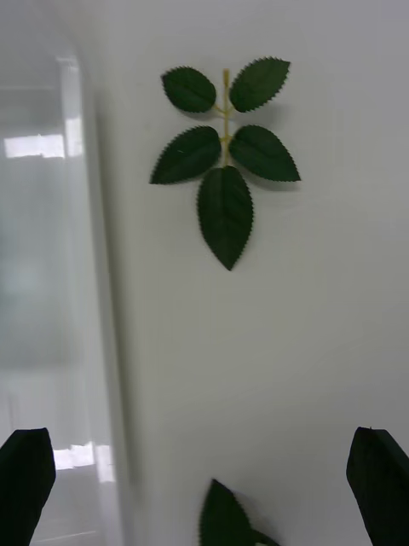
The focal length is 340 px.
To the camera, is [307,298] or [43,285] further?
[307,298]

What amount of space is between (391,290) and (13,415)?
0.997 ft

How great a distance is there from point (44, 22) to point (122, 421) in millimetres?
299

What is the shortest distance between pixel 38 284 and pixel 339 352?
0.24m

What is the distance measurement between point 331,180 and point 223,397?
0.629ft

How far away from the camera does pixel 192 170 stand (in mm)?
250

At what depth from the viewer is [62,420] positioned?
23.7cm

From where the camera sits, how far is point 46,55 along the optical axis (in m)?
0.24

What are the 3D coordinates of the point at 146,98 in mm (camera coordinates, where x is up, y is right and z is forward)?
(131, -42, 250)

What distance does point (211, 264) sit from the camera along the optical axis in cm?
25.7

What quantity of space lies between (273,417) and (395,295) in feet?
0.46

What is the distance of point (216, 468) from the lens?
259 mm

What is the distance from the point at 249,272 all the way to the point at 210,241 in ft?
0.13

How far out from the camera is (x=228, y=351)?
0.849 ft

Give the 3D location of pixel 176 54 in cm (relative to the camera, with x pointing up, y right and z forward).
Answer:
(16.7, -2.0, 25.2)

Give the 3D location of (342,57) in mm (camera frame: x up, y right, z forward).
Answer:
(175, 113, 268)

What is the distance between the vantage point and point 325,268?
10.53 inches

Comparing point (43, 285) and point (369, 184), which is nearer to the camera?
point (43, 285)

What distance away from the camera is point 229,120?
25.6cm

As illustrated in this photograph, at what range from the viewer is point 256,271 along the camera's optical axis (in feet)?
0.86
